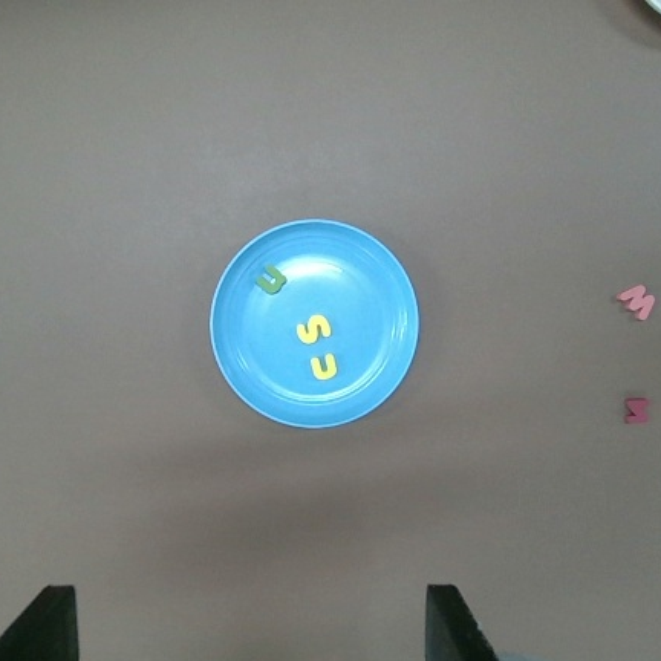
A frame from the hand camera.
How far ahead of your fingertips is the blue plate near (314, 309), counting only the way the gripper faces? 42.3 cm
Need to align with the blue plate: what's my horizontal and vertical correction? right: 3.2 cm, then up: 8.8 cm
